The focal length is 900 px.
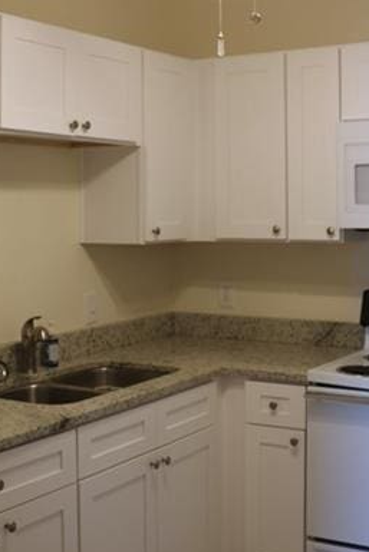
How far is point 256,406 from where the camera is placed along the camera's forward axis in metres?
3.53

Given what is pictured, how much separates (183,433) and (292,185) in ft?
3.74

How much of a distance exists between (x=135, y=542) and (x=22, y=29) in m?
1.80

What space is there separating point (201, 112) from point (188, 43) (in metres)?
0.59

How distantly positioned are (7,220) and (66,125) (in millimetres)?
478

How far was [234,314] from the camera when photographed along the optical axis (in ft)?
14.2

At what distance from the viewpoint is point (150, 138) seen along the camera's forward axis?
372 cm

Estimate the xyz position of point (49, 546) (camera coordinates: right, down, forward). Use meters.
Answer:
(-0.41, 0.82, 2.74)

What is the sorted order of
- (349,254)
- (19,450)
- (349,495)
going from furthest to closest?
1. (349,254)
2. (349,495)
3. (19,450)

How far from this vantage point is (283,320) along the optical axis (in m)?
4.15

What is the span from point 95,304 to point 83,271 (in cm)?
17

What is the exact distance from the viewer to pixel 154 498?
10.6ft

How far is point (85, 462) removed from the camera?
288 cm

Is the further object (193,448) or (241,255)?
(241,255)

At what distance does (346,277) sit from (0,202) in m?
1.57

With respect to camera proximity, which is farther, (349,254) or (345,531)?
(349,254)

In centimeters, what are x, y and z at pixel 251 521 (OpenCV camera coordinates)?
(27, 97, 359)

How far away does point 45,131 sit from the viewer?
3.13m

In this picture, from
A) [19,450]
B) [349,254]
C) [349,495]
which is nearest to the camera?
[19,450]

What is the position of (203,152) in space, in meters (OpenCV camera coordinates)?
(0.08, -0.55, 3.99)

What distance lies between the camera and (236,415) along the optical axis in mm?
3593

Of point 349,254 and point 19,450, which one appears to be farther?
point 349,254

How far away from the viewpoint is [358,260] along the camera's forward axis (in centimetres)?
398
